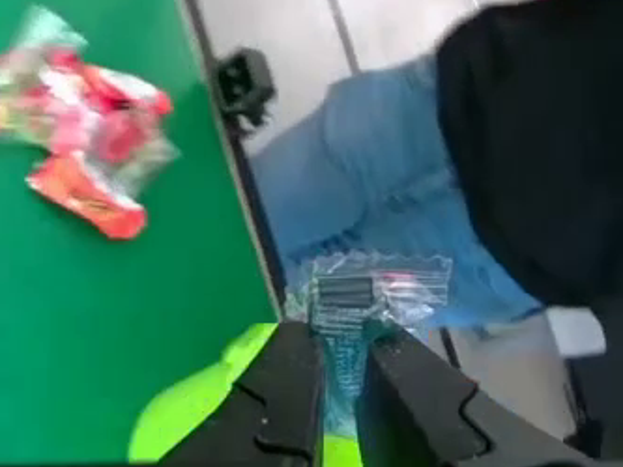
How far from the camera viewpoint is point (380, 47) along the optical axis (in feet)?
8.948

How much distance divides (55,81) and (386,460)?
402 mm

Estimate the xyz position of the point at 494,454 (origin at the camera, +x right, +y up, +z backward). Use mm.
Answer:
(18, -22, -60)

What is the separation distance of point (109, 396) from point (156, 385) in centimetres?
3.6

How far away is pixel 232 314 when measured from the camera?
18.89 inches

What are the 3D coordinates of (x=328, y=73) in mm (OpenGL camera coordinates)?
(63, 619, -2351)

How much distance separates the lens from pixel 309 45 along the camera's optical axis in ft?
7.598

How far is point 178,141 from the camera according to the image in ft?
1.624

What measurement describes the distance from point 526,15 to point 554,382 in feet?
7.349

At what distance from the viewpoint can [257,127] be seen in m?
0.559

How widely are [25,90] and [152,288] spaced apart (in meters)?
0.159

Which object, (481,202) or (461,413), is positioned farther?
(481,202)

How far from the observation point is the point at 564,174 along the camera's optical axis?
615 millimetres

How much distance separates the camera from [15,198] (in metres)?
0.376

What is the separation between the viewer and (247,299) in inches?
19.55

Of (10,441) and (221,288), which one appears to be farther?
(221,288)

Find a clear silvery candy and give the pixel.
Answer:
(373, 290)

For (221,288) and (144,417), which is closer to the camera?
(144,417)
